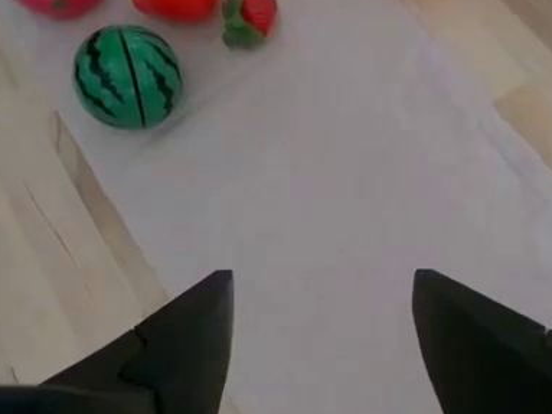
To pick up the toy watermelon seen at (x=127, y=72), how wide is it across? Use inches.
2.3 in
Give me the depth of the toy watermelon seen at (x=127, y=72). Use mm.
259 mm
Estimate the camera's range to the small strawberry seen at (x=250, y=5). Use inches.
11.3 in
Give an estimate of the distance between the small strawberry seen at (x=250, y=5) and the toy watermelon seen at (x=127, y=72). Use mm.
87 mm
